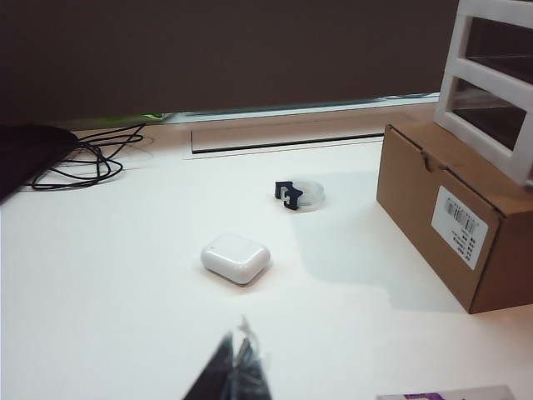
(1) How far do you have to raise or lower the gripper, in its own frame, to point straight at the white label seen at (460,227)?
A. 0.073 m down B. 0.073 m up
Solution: A. 0.073 m down
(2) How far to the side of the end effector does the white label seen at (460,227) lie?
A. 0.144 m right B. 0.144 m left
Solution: A. 0.144 m right
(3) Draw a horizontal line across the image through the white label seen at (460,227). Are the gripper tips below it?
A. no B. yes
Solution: B. yes
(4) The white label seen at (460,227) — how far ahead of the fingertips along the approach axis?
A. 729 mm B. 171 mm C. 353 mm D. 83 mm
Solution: B. 171 mm
